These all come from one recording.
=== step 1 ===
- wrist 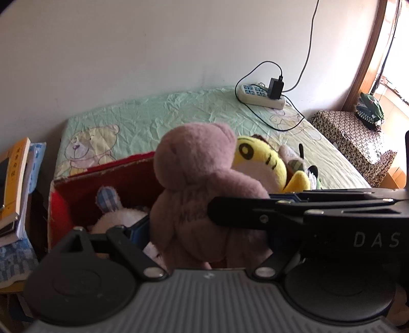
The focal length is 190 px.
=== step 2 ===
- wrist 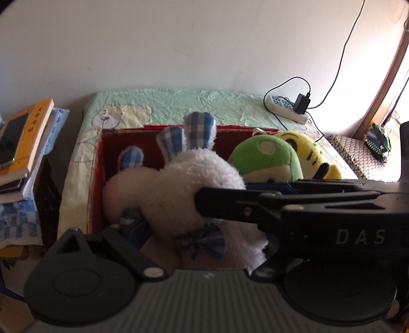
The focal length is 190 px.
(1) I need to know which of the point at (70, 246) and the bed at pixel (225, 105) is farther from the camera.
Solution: Probably the bed at pixel (225, 105).
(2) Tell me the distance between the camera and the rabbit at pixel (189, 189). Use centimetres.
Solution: 11.1 cm from the camera.
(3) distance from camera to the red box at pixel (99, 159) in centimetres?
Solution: 16.3 cm.
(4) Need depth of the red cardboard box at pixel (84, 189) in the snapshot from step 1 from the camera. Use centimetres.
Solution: 19.4 cm or so.
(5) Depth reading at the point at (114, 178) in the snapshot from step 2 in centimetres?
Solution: Somewhere near 15.6 cm.
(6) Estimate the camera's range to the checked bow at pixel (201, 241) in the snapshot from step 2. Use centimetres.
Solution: About 11.0 cm from the camera.
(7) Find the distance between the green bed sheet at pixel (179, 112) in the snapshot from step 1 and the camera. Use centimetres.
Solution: Its depth is about 52.3 cm.
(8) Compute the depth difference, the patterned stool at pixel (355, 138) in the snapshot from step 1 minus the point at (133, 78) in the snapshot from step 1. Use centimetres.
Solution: Looks like 36.5 cm.
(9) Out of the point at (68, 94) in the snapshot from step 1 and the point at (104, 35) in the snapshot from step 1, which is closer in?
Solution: It's the point at (104, 35) in the snapshot from step 1.
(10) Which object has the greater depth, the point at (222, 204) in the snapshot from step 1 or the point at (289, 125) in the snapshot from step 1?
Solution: The point at (289, 125) in the snapshot from step 1 sits farther back.
